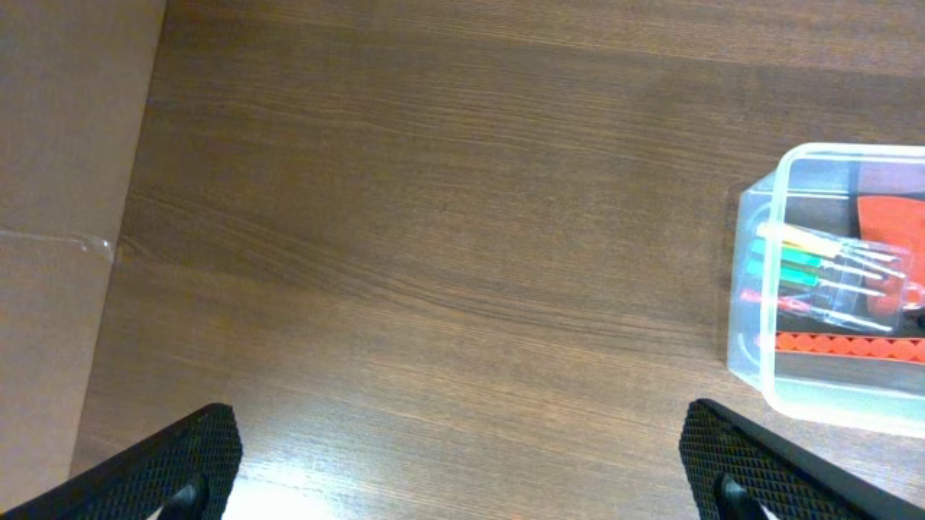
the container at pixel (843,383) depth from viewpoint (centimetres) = 38.7
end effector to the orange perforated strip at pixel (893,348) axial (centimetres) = 23.4
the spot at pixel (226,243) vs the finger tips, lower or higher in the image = higher
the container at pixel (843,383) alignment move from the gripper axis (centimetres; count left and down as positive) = (-31.6, 19.0)
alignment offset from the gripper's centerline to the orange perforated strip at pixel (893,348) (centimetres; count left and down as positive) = (-34.5, 15.5)
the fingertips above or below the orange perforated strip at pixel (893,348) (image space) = below
